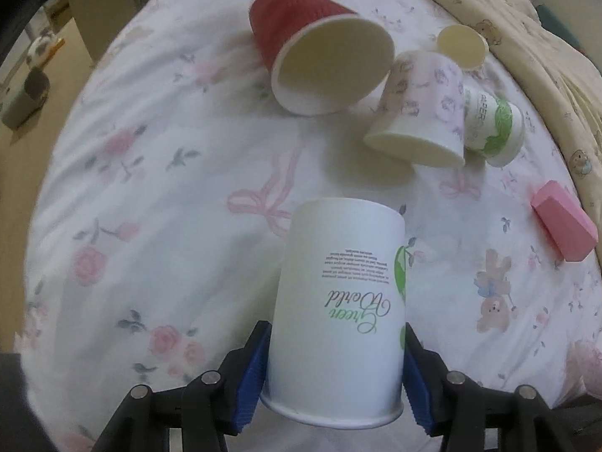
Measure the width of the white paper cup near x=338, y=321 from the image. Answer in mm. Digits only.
50
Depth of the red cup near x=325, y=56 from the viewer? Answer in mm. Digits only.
126
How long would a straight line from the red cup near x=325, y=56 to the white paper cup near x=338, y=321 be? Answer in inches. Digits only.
6.1
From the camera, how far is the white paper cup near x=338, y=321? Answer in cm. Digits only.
8.4
